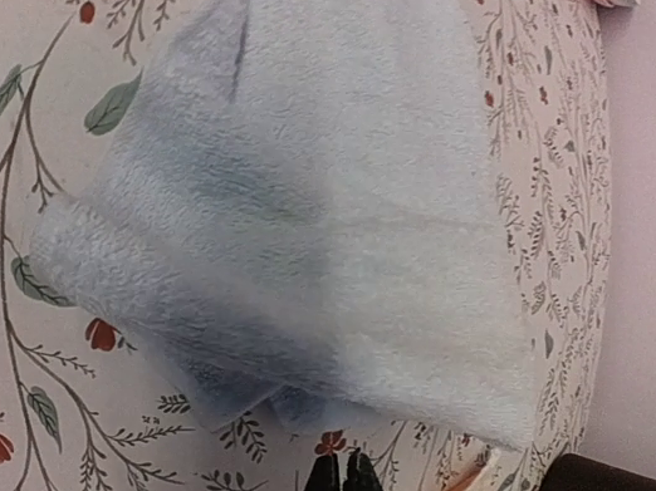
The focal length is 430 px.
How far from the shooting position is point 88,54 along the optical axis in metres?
0.115

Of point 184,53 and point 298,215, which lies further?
point 298,215

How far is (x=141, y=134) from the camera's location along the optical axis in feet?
0.422

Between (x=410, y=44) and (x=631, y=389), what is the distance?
0.521 m

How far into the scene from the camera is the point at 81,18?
0.367 feet

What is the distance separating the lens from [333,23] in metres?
0.172

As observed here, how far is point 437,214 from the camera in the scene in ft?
0.600

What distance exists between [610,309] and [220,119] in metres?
0.540

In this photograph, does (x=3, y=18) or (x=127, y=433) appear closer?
(x=3, y=18)

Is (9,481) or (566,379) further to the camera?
(566,379)

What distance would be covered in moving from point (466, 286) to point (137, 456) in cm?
13.9

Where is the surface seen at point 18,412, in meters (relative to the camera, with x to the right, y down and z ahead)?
(-0.099, 0.052, 0.104)

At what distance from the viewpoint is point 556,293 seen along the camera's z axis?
13.38 inches

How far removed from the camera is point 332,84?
172 millimetres

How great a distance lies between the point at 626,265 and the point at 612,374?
0.146 meters

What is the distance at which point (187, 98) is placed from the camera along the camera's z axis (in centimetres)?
13.7

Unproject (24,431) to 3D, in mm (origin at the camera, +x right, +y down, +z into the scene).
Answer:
(-98, 59, 105)

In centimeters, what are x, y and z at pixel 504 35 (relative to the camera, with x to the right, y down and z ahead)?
(13.1, -15.8, 27.6)

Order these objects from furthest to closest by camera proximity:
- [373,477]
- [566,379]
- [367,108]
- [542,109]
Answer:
[566,379] > [542,109] > [367,108] > [373,477]

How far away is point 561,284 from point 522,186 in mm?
121

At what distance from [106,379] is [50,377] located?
0.75 inches

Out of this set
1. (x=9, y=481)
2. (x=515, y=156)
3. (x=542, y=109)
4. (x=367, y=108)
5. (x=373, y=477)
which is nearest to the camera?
(x=373, y=477)

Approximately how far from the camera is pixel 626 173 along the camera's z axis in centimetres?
46.0
